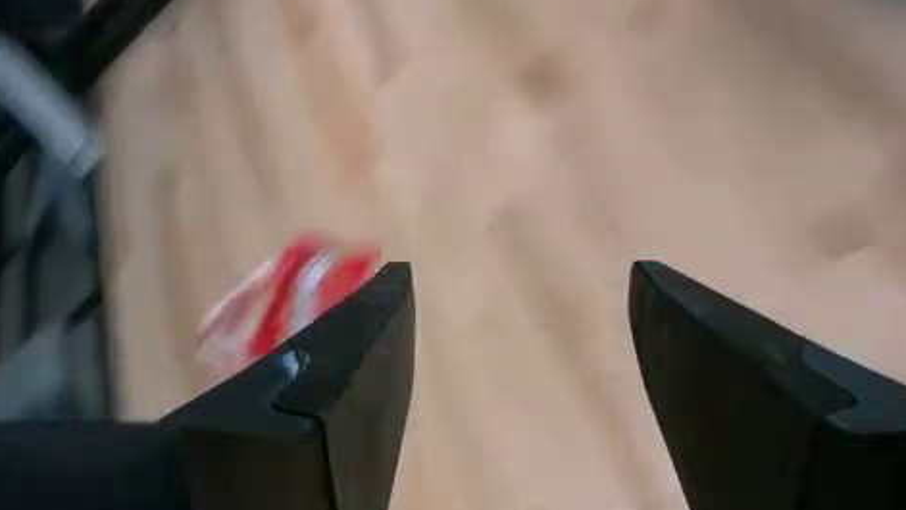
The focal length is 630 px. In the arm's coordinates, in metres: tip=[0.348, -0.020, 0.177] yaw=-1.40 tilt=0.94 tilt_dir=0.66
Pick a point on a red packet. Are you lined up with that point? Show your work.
Red packet: at (293, 289)
Going straight down, the gripper lands at: (754, 396)
Gap right in the image: about -0.254 m
Gap up in the image: about 0.077 m
Image right, in the arm's axes = (cos(yaw), sin(yaw)) = (cos(-1.40), sin(-1.40)) = (0.170, -0.985)
Image up, in the arm's axes = (-sin(yaw), cos(yaw)) = (0.985, 0.170)
Move = gap right * image right + gap up * image up = -0.254 * (0.170, -0.985) + 0.077 * (0.985, 0.170) = (0.033, 0.263) m
Target = tip + move = (0.348, -0.020) + (0.033, 0.263) = (0.381, 0.243) m
Length of the move = sqrt(0.033^2 + 0.263^2) = 0.265 m
Lined up (within 0.02 m)? 0.265 >= 0.02, so no
